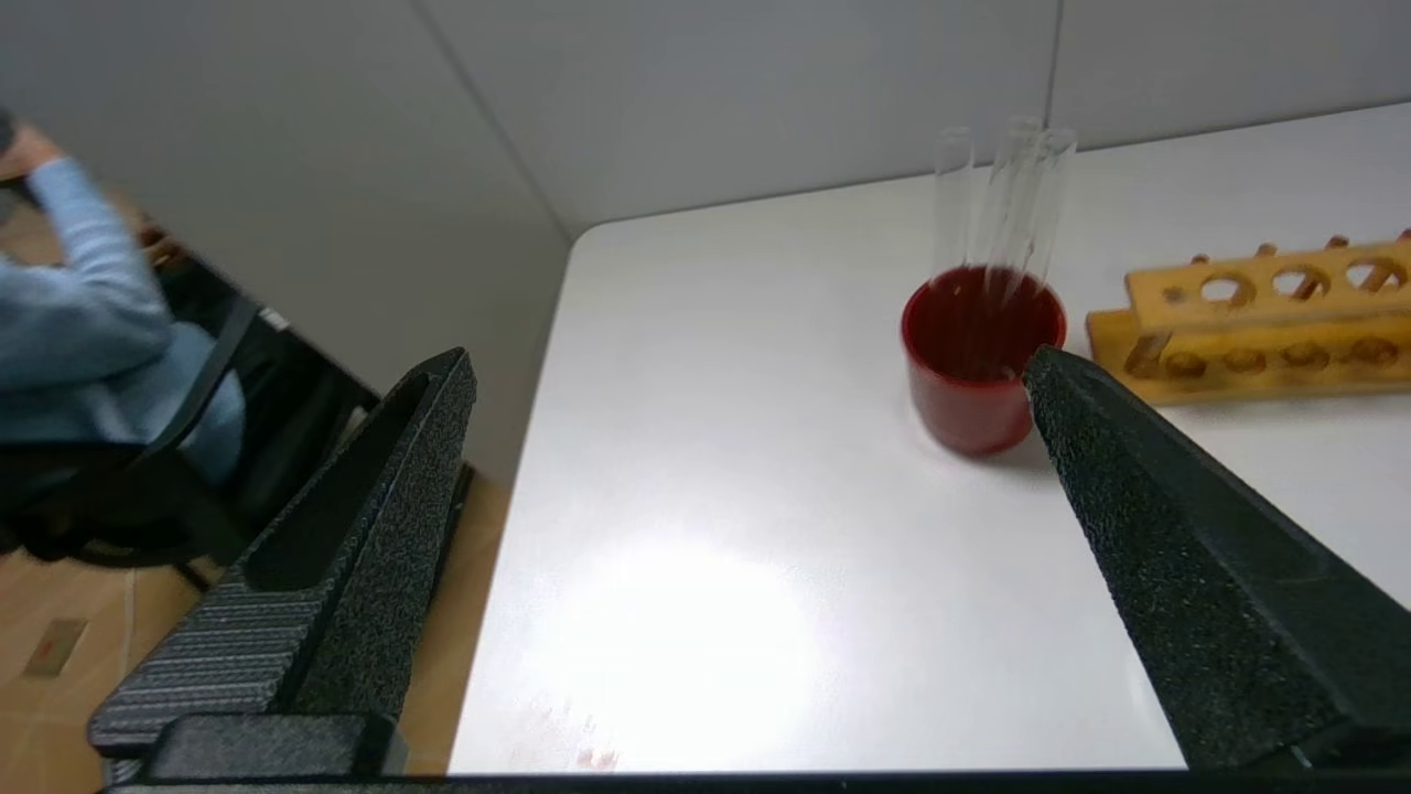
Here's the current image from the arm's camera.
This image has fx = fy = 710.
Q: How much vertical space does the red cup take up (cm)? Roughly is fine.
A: 9
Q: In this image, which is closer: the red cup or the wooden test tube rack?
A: wooden test tube rack
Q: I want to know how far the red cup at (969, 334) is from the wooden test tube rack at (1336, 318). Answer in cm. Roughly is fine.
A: 17
